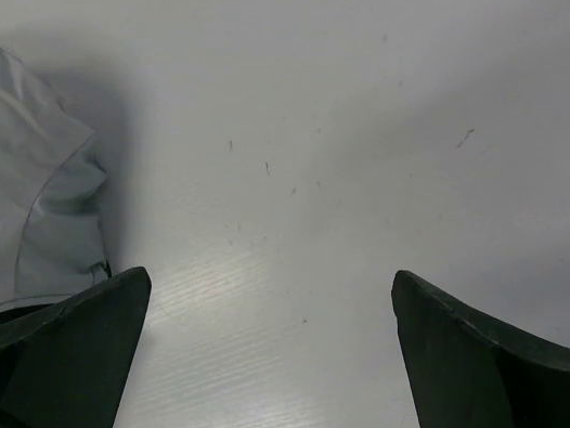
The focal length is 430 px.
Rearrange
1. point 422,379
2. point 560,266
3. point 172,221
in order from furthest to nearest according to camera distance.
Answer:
point 172,221, point 560,266, point 422,379

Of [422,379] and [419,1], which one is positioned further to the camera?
[419,1]

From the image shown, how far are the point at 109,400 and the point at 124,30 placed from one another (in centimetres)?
35.0

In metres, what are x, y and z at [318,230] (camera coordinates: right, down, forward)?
(0.025, 0.013, 0.322)

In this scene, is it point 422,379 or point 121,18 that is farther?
point 121,18

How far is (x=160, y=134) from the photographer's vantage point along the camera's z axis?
0.359 m

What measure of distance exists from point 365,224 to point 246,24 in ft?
0.634

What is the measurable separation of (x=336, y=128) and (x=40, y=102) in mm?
212

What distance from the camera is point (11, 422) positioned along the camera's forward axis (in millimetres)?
76

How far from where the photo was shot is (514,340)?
0.085 meters

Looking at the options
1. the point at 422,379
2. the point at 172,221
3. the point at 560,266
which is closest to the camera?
the point at 422,379

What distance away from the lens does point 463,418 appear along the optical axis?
90 mm

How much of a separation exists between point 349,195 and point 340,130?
51 mm

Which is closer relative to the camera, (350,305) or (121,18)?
(350,305)

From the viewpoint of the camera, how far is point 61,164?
29.9cm

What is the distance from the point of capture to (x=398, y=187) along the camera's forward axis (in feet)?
1.031

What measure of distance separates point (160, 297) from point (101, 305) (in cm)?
23.7

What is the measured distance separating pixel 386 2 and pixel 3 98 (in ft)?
0.930

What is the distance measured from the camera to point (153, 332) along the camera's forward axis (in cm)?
33.7

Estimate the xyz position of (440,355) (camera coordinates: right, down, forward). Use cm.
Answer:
(3.8, 3.5, 10.3)

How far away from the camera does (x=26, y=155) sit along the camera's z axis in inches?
11.17

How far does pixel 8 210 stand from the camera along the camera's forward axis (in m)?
0.271

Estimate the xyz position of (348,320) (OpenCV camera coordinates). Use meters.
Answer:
(0.046, 0.077, 0.308)
